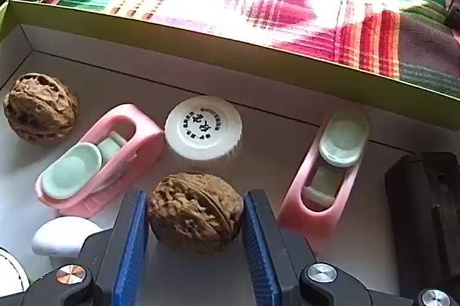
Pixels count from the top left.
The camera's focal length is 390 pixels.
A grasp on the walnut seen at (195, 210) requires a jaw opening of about 2.8 cm.
